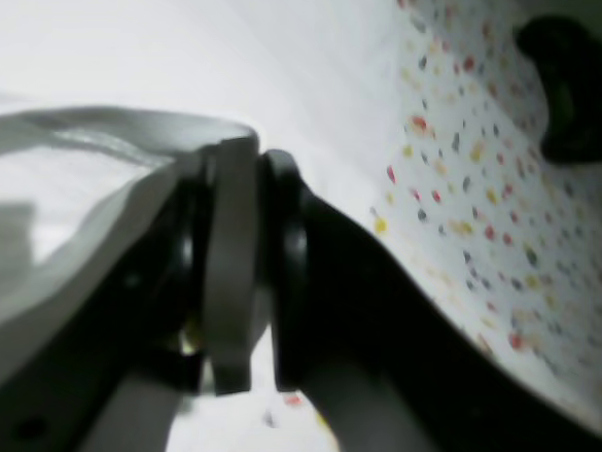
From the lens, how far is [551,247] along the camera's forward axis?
51.6cm

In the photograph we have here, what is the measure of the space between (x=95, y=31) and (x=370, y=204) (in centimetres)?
20.0

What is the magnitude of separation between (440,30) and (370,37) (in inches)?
3.93

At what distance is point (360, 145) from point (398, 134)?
47 millimetres

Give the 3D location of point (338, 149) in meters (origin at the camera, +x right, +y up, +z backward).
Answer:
(0.023, 0.049, -0.367)

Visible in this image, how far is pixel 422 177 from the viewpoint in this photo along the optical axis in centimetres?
42.3

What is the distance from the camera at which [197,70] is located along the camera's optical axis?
306 millimetres

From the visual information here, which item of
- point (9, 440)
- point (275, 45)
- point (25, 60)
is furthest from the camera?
point (275, 45)

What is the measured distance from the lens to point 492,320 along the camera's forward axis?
1.427 feet

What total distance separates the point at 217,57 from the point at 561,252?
367 mm

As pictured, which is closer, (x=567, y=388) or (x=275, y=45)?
(x=275, y=45)

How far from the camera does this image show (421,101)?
1.462ft

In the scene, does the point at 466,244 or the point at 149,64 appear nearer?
the point at 149,64

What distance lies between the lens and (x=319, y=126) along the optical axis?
36.2 cm

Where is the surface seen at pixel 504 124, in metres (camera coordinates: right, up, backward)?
(0.180, 0.091, -0.518)

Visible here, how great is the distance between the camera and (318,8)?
38.8cm

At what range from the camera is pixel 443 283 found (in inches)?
15.98

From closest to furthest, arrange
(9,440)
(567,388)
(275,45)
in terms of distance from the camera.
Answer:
1. (9,440)
2. (275,45)
3. (567,388)

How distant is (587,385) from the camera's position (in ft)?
1.652

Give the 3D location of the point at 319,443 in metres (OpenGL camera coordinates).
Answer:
(0.009, -0.115, -0.306)

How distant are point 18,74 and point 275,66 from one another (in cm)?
15.7

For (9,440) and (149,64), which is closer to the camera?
(9,440)

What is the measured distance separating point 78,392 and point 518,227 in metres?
0.477
